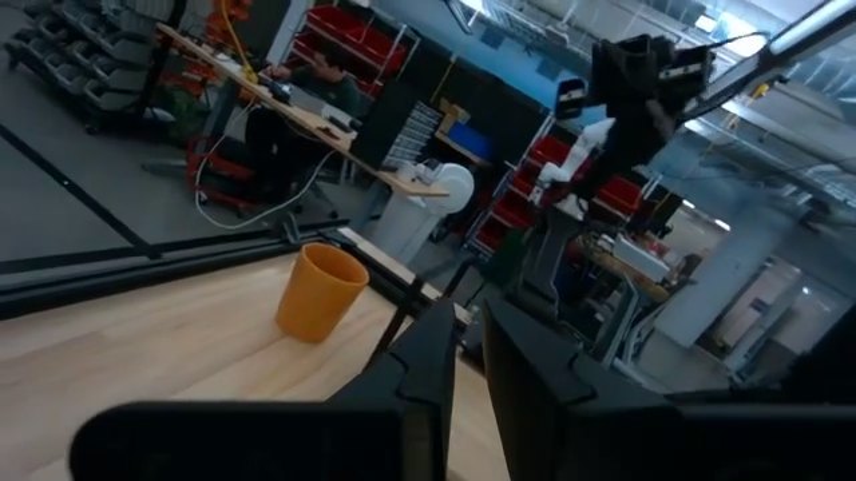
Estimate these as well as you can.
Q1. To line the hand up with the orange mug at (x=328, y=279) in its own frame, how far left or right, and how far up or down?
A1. Left 0.127 meters, down 0.149 meters.

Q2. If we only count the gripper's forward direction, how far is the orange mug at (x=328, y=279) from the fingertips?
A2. About 0.349 meters.

